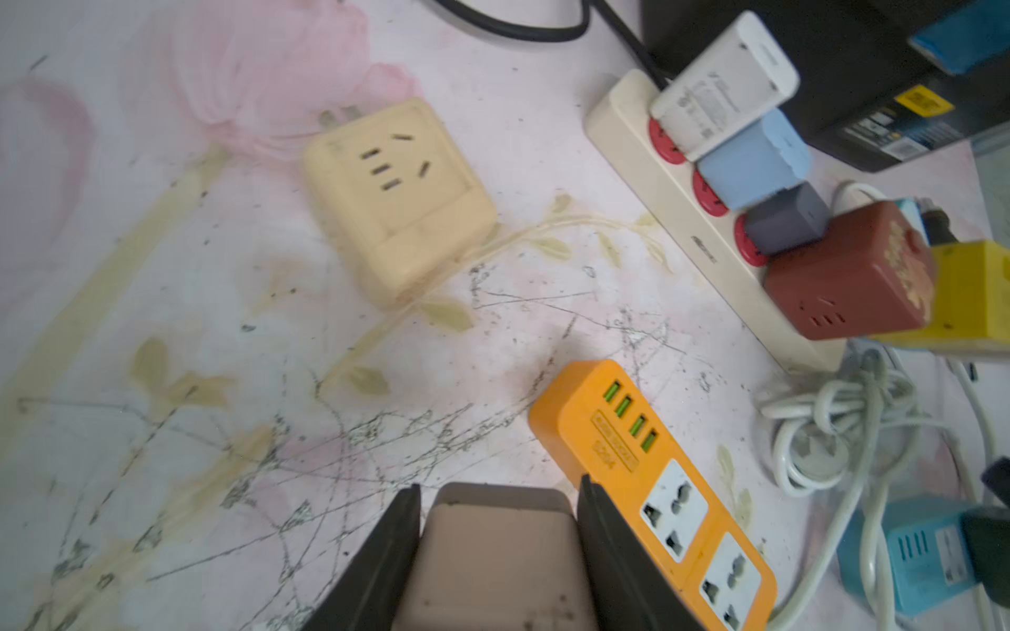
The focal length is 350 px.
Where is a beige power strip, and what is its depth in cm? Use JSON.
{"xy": [657, 180], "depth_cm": 23.8}
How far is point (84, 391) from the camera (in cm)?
13.1
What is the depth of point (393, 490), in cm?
16.2
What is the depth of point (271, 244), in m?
0.163
